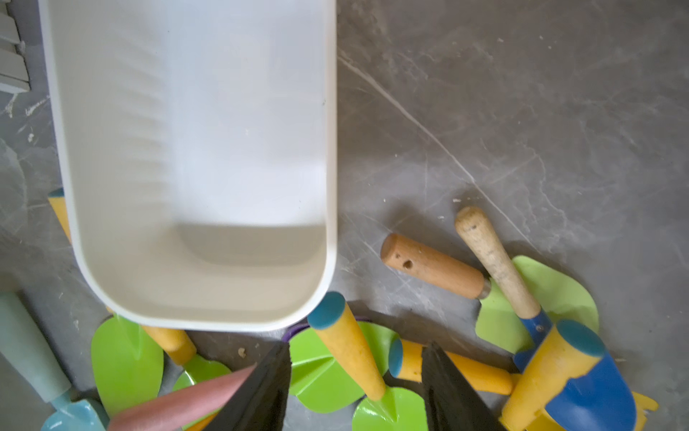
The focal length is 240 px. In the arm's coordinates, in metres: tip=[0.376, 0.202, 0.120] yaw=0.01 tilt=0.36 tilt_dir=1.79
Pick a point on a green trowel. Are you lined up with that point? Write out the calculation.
Green trowel: at (337, 328)
Spot straight below the gripper: (360, 264)
Error right in the picture ≈ -0.011 m
Error up in the picture ≈ -0.019 m
Picture right, in the arm's axes = (cos(yaw), sin(yaw)) = (cos(0.01), sin(0.01)) = (1.000, 0.010)
Picture up, in the arm's axes = (-sin(yaw), cos(yaw)) = (-0.010, 1.000)
Move = error right × picture right + error up × picture up = -0.011 × (1.000, 0.010) + (-0.019) × (-0.010, 1.000) = (-0.011, -0.019) m
New position = tip + move = (0.376, 0.202) + (-0.011, -0.019) = (0.365, 0.183) m
Distance to move = √((-0.011)² + (-0.019)²) = 0.022 m
Lined up (within 0.02 m)? 0.022 ≥ 0.02, so no
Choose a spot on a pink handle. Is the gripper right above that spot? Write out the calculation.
Pink handle: at (186, 403)
Spot straight below the gripper: (360, 264)
Error right in the picture ≈ -0.118 m
Error up in the picture ≈ -0.080 m
Picture right, in the arm's axes = (cos(yaw), sin(yaw)) = (cos(0.01), sin(0.01)) = (1.000, 0.010)
Picture up, in the arm's axes = (-sin(yaw), cos(yaw)) = (-0.010, 1.000)
Move = error right × picture right + error up × picture up = -0.118 × (1.000, 0.010) + (-0.080) × (-0.010, 1.000) = (-0.117, -0.081) m
New position = tip + move = (0.376, 0.202) + (-0.117, -0.081) = (0.259, 0.121) m
Distance to move = √((-0.117)² + (-0.081)²) = 0.142 m
Lined up (within 0.02 m)? 0.142 ≥ 0.02, so no
